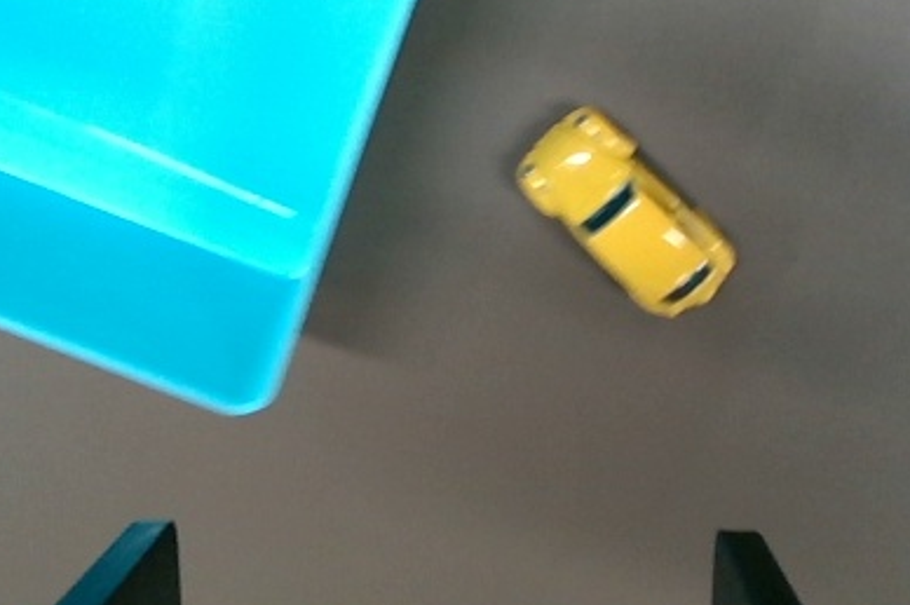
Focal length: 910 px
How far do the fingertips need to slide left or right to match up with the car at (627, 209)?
Right: 6.2 cm.
